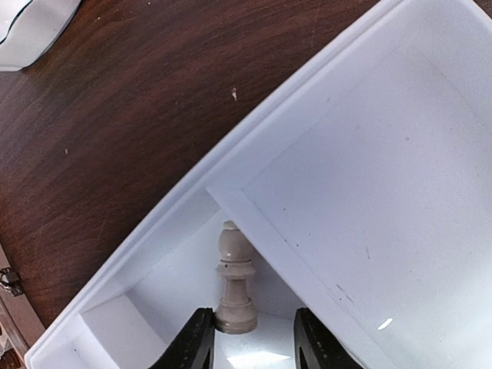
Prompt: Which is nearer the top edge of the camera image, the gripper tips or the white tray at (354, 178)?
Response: The white tray at (354, 178).

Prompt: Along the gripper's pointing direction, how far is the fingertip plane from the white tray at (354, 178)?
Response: 0.024 m.

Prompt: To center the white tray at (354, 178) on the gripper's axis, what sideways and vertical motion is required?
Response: 0.038 m right, 0.051 m up.

